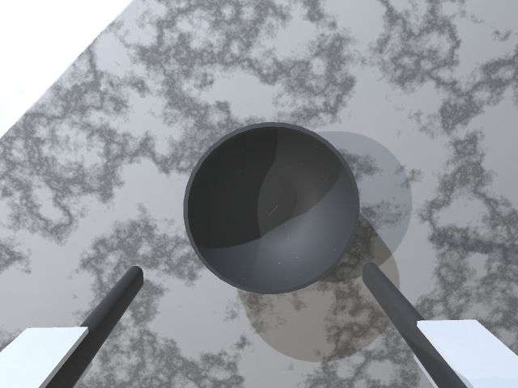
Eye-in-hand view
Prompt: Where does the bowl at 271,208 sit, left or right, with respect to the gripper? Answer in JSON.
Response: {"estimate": "right"}

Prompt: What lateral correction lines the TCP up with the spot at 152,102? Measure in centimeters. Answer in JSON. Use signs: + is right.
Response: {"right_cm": -8.2}

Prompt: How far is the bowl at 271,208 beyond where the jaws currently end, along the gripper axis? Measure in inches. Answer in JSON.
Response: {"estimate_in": 6.3}

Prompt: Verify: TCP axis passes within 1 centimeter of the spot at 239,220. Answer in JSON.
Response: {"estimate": false}

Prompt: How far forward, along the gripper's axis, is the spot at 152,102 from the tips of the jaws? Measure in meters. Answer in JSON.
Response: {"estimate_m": 0.165}

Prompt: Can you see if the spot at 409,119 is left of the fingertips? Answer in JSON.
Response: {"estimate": false}

